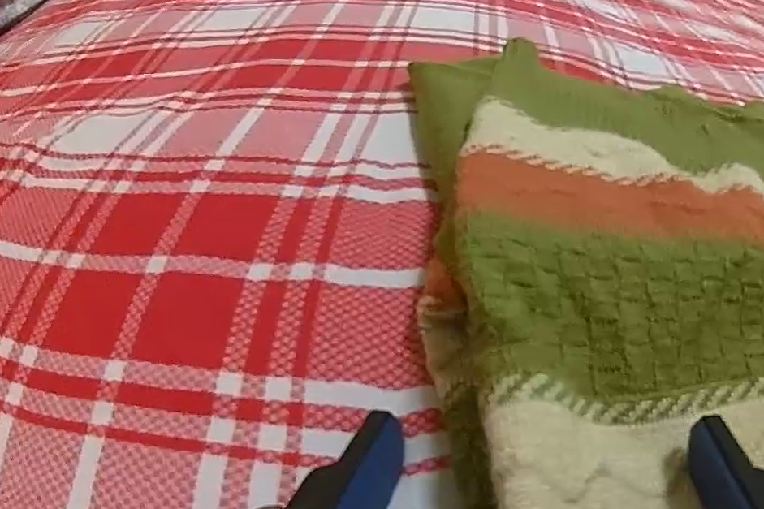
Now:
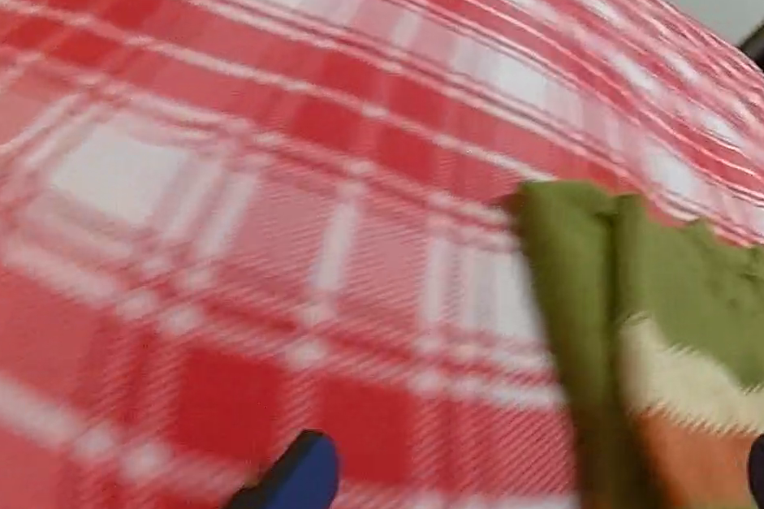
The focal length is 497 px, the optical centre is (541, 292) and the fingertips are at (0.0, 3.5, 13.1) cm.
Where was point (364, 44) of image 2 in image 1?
[297, 30]
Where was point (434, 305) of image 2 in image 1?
[316, 149]
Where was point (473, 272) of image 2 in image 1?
[358, 127]
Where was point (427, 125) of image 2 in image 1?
[345, 59]
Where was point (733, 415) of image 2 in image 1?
[662, 174]
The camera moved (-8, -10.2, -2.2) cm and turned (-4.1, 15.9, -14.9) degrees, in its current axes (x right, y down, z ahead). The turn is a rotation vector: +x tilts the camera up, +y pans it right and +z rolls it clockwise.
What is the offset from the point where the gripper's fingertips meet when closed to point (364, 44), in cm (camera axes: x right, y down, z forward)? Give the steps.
Same point in image 1: (297, 30)
Lens distortion: too large to triangulate
Depth ≈ 22.3 cm
Right of the camera ≈ -9.2 cm
Down from the camera ≈ -12.9 cm
Offset = (right, down, depth) - fingertips = (-9.2, -12.9, 22.3) - (0.0, 3.5, 13.1) = (-9.2, -16.4, 9.2) cm
Between the fingers? no
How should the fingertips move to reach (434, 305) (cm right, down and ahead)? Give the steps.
Same point in image 1: (316, 149)
Lens distortion: too large to triangulate
Depth ≈ 16.7 cm
Right of the camera = (x - centre x) · depth / focal length = (434 - 541) · 16.7 / 497 = -3.6 cm
Down from the camera = (y - centre y) · depth / focal length = (305 - 292) · 16.7 / 497 = 0.4 cm
Offset = (right, down, depth) - fingertips = (-3.6, 0.4, 16.7) - (0.0, 3.5, 13.1) = (-3.6, -3.1, 3.6) cm
Between the fingers? no
